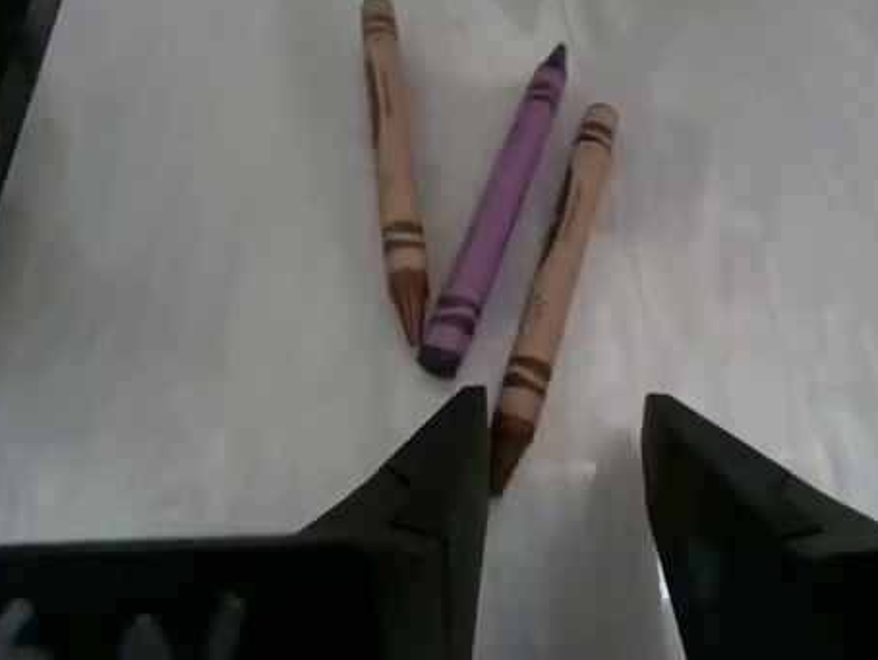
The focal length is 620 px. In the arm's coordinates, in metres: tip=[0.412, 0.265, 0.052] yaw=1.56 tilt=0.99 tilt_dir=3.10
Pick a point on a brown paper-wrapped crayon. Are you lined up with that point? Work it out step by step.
Brown paper-wrapped crayon: pixel (534, 351)
Spot straight below the gripper: (565, 439)
Gap right in the picture ≈ -0.006 m
Gap up in the picture ≈ 0.015 m
Picture right, in the arm's axes = (cos(yaw), sin(yaw)) = (cos(1.56), sin(1.56)) = (0.011, 1.000)
Picture up, in the arm's axes = (-sin(yaw), cos(yaw)) = (-1.000, 0.011)
Move = gap right × picture right + gap up × picture up = -0.006 × (0.011, 1.000) + 0.015 × (-1.000, 0.011) = (-0.015, -0.006) m
New position = tip + move = (0.412, 0.265) + (-0.015, -0.006) = (0.397, 0.259) m
Distance to move = √((-0.015)² + (-0.006)²) = 0.016 m
Lined up (within 0.02 m)? 0.016 < 0.02, so yes
